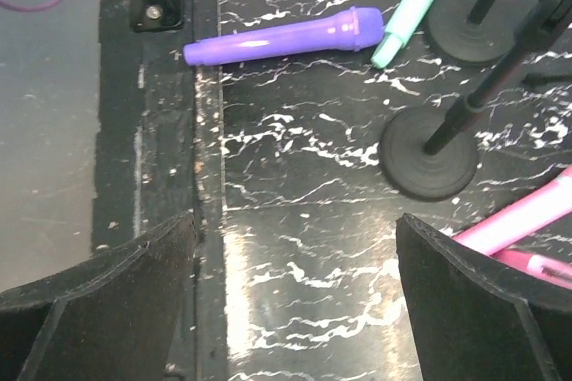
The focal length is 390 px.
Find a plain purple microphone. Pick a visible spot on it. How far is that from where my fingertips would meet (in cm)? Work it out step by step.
Where the fingertips would meet: pixel (293, 223), depth ≈ 14.9 cm
Plain purple microphone: pixel (355, 29), depth ≈ 43.5 cm
Ahead = object depth - fingertip depth = 43.5 - 14.9 = 28.6 cm
Right of the fingertips ≈ 6.6 cm
Down from the fingertips ≈ -17.7 cm
Distance = √(ahead² + right² + down²) = √(28.6² + 6.6² + (-17.7)²) = 34.3 cm
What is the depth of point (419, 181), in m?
0.421
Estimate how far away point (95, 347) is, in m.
0.078
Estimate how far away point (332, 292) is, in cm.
41.3
